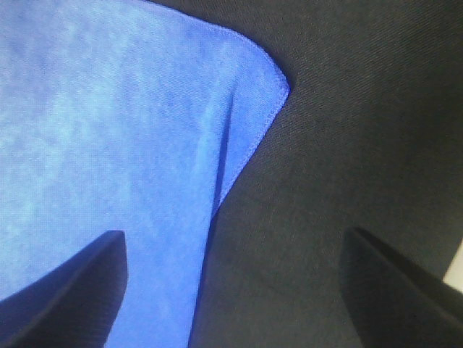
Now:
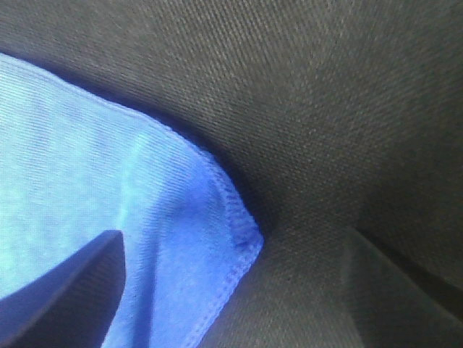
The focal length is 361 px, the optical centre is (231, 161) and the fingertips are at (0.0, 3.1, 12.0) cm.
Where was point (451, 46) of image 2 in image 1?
out of view
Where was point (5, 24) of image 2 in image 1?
out of view
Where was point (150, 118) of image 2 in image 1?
[233, 31]
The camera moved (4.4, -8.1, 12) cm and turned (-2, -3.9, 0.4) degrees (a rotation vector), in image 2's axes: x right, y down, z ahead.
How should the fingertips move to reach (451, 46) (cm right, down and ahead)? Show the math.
Same point in image 1: out of view, so can't triangulate
Depth ≈ 10.2 cm
Right of the camera = (x - centre x) · depth / focal length = (451 - 231) · 10.2 / 361 = 6.2 cm
Down from the camera = (y - centre y) · depth / focal length = (46 - 161) · 10.2 / 361 = -3.2 cm
Offset = (right, down, depth) - fingertips = (6.2, -3.2, 10.2) - (0.0, 3.1, 12.0) = (6.2, -6.3, -1.8) cm
Between the fingers? no
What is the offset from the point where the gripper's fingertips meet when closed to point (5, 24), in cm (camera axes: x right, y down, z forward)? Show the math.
Same point in image 1: out of view, so can't triangulate
Depth ≈ 13.1 cm
Right of the camera = (x - centre x) · depth / focal length = (5 - 231) · 13.1 / 361 = -8.2 cm
Down from the camera = (y - centre y) · depth / focal length = (24 - 161) · 13.1 / 361 = -5.0 cm
Offset = (right, down, depth) - fingertips = (-8.2, -5.0, 13.1) - (0.0, 3.1, 12.0) = (-8.2, -8.1, 1.1) cm
Between the fingers? no
